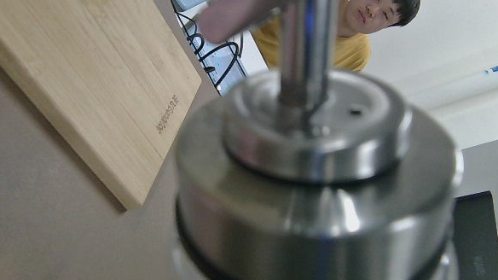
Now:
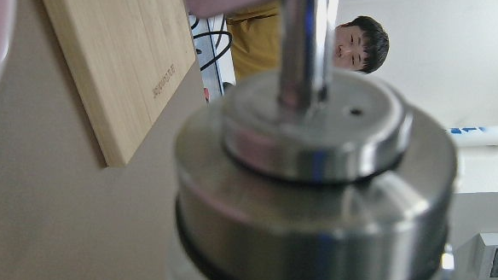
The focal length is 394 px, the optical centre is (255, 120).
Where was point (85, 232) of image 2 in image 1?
[117, 276]
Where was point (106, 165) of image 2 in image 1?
[124, 210]
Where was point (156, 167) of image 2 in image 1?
hidden
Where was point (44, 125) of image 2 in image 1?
[48, 193]
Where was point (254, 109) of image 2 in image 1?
moved
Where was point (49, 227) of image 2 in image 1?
out of view
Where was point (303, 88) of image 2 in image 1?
moved
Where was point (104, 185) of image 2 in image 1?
[128, 228]
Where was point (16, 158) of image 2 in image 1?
[26, 231]
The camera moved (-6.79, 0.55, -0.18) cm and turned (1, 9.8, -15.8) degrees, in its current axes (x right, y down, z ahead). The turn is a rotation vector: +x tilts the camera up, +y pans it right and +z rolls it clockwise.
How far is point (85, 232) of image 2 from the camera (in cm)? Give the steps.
In image 1: (117, 276)
Lens distortion: small
With the camera's turn undone = (117, 276) rotated by (-1, -9.8, 15.8) degrees = (-8, 241)
Parallax in x = -8 - 85 = -93 px
Pixels from centre = -8 - 255 = -263 px
Depth = (focal length * move right - pixels from centre * move ahead) / parallax = (394 * (-6.79) - (-263) * (-0.18)) / (-93) = (-2675.26 - 47.34) / (-93) = -2722.6 / (-93) = 29.3 cm
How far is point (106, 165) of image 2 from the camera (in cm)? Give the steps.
In image 1: (124, 210)
Lens distortion: small
With the camera's turn undone = (124, 210) rotated by (-1, -9.8, 15.8) degrees = (21, 173)
Parallax in x = 21 - 106 = -85 px
Pixels from centre = 21 - 255 = -234 px
Depth = (focal length * move right - pixels from centre * move ahead) / parallax = (394 * (-6.79) - (-234) * (-0.18)) / (-85) = (-2675.26 - 42.12) / (-85) = -2717.38 / (-85) = 32.0 cm
